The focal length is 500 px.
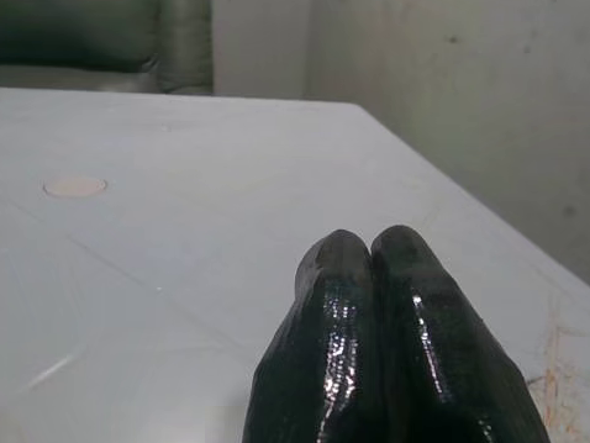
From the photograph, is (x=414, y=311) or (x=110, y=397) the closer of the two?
(x=414, y=311)

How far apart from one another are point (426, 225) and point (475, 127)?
1.624 ft

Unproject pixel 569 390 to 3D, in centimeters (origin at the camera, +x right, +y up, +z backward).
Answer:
(14.8, -9.1, -26.0)

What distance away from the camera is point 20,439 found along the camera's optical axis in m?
0.21

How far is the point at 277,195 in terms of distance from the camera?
47.7 cm

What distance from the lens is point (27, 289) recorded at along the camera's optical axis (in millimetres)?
310

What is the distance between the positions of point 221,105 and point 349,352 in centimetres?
84.7

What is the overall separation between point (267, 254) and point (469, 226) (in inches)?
7.79

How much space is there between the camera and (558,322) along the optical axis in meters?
0.32

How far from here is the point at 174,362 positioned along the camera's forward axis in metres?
0.26

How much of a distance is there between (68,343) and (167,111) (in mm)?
630

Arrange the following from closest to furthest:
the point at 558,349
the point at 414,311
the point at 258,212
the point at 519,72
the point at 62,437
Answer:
the point at 414,311
the point at 62,437
the point at 558,349
the point at 258,212
the point at 519,72

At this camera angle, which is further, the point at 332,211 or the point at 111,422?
the point at 332,211

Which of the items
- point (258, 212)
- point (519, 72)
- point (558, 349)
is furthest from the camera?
point (519, 72)

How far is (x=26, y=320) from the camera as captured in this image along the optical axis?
0.28 metres

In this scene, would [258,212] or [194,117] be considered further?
[194,117]

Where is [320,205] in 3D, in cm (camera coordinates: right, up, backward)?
(2.4, 1.5, -46.6)

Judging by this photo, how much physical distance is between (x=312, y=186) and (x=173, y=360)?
27.8cm

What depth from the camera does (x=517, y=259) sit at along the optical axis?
15.59 inches

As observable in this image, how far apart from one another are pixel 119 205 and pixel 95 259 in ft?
0.30

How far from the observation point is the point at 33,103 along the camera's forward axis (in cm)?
85.3

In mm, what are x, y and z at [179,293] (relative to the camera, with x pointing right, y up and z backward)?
(-72, -45, -319)

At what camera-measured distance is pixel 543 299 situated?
34.4 cm
